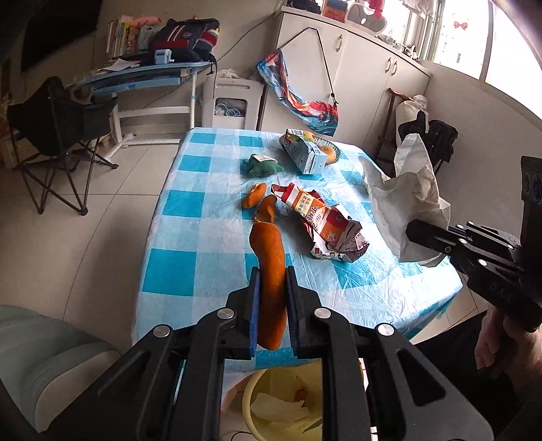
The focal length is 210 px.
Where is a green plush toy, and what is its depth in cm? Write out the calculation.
Position in the image: (260, 166)
Edges: (247, 165), (280, 165)
Apparent size = 280 - 247 = 33 px
Actual size ≈ 5.7 cm
Distance = focal length × actual size / apparent size = 210 × 5.7 / 33 = 36.3 cm
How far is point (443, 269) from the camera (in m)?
0.263
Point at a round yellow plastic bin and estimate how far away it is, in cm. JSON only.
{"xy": [281, 383], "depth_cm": 38.9}
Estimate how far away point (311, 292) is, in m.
0.095
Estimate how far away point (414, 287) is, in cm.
23.4
